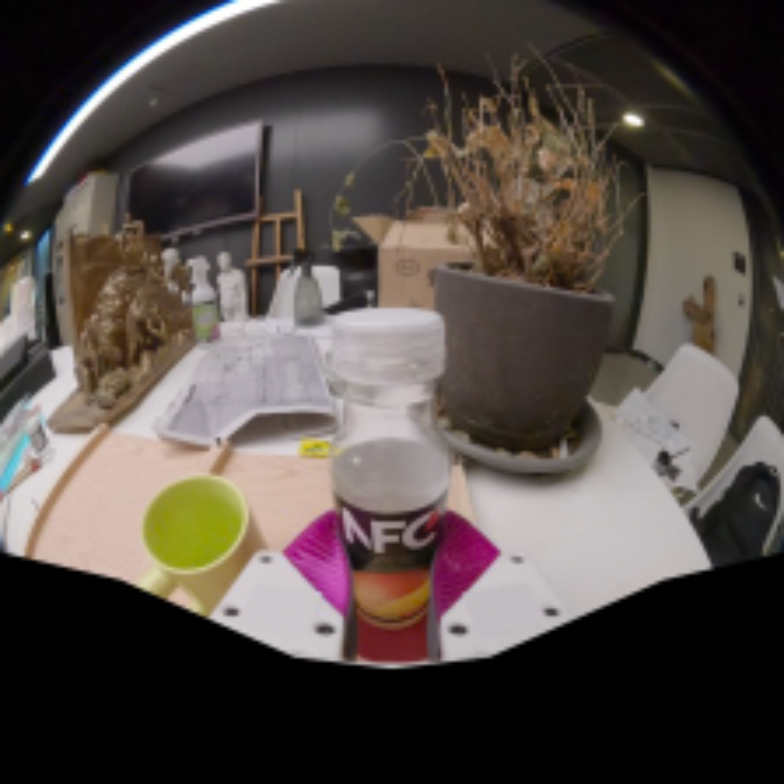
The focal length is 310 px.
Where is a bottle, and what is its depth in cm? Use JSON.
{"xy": [390, 460], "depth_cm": 9.5}
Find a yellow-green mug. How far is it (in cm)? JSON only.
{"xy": [197, 533], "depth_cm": 17.3}
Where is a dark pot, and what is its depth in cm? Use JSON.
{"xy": [523, 362], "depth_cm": 26.9}
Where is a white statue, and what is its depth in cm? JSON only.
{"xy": [232, 288], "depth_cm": 186.3}
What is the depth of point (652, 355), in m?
2.631
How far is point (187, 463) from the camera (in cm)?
30.4
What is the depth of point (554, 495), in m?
0.287
